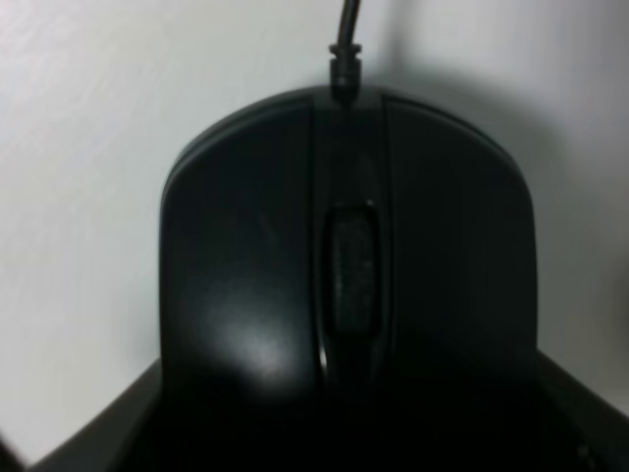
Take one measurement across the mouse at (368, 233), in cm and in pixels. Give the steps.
Real size ~ 5.5 cm
Endpoints: (160, 233), (534, 233)
Size in the image = 534 - 160 = 374 px
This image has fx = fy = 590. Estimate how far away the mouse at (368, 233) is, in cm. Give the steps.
Distance from the camera = focal length * real size / size in the image = 590 * 5.5 / 374 = 8.7 cm
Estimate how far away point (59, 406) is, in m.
0.14
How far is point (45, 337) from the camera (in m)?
0.14
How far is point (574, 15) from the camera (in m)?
0.12
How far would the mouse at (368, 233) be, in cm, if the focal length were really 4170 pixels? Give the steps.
Distance from the camera = focal length * real size / size in the image = 4170 * 5.5 / 374 = 61.3 cm
